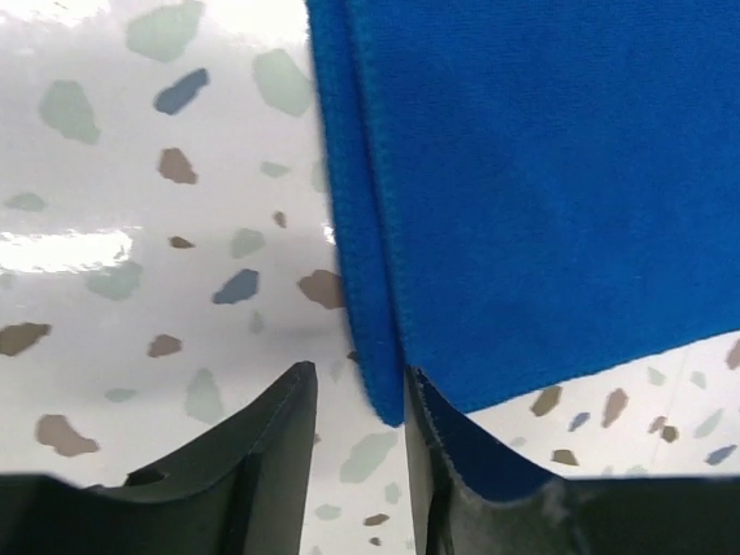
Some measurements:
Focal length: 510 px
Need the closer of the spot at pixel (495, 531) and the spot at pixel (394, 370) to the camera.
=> the spot at pixel (495, 531)
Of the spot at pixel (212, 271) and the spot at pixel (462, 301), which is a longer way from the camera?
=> the spot at pixel (462, 301)
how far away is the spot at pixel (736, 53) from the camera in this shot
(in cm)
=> 17.5 centimeters
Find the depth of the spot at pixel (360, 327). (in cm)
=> 17.2 centimeters
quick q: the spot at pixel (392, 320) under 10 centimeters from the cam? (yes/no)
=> no
